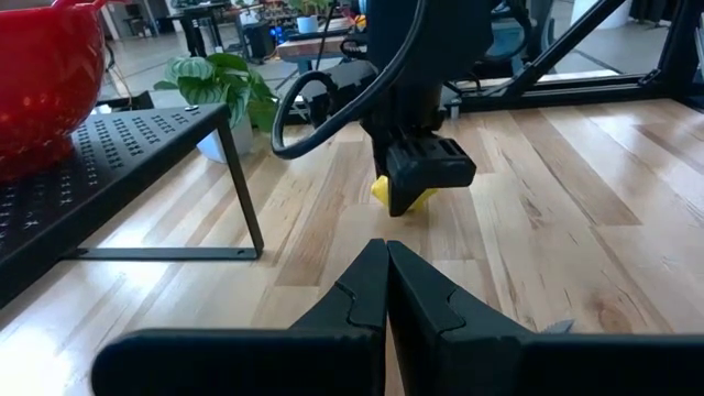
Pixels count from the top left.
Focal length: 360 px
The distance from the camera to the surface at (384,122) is 28.1 cm.
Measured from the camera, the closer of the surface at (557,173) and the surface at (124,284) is the surface at (124,284).
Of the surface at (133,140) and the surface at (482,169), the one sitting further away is the surface at (482,169).
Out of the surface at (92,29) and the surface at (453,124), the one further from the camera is the surface at (453,124).
